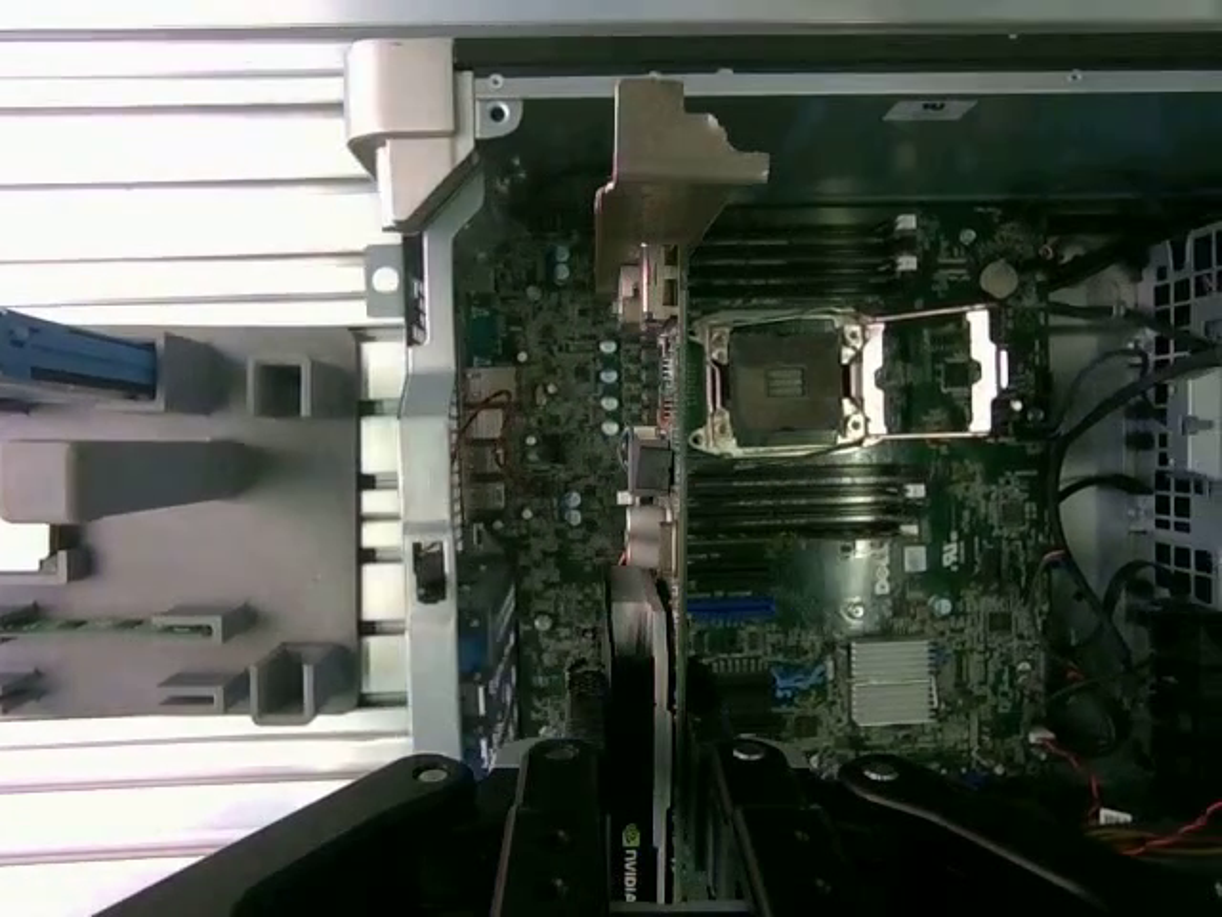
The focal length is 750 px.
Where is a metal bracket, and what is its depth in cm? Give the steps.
Position in the image: (409, 109)
Edge pixels: (410, 41), (410, 232)
Size in the image = 232 - 41 = 191 px
Physical size ≈ 5.8 cm
Distance from the camera = focal length · physical size / size in the image = 750 · 5.8 / 191 = 22.8 cm
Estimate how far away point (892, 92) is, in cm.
24.2
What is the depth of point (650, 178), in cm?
11.8
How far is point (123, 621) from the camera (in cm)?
38.7
